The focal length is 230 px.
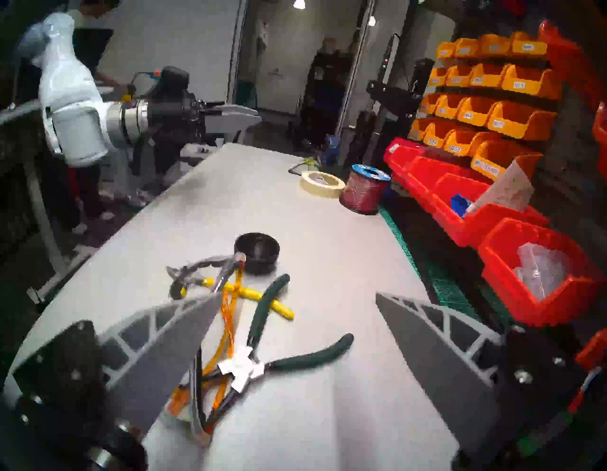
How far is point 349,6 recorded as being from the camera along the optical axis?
2.878 meters

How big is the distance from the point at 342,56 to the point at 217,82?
2.432 meters

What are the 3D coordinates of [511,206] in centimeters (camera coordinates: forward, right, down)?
(29.9, 31.8, -4.1)

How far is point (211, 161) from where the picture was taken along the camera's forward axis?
601mm

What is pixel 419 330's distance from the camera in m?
0.077

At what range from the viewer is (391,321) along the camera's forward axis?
0.097 m

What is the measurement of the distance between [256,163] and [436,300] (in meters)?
0.554

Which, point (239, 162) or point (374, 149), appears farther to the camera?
point (374, 149)

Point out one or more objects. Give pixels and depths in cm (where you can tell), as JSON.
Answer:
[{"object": "safety glasses", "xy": [228, 311]}, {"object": "dark green-handled pliers", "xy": [306, 361], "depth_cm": 19.7}, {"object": "small black cup", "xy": [257, 251]}, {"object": "yellow-handled cutters", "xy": [257, 296], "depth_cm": 25.2}]

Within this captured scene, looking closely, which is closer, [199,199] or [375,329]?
[375,329]

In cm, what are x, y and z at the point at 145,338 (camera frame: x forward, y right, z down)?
(7.1, -5.2, 3.6)

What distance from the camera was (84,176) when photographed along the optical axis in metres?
1.379

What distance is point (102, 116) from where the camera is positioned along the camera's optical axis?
0.939 ft

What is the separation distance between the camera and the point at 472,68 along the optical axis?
42.8 centimetres

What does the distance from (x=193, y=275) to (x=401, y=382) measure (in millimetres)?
247

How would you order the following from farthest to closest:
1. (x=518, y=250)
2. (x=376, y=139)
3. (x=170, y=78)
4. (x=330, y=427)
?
(x=376, y=139) > (x=170, y=78) > (x=518, y=250) > (x=330, y=427)

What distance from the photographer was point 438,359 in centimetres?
6.6

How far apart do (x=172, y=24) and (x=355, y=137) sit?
2.154m
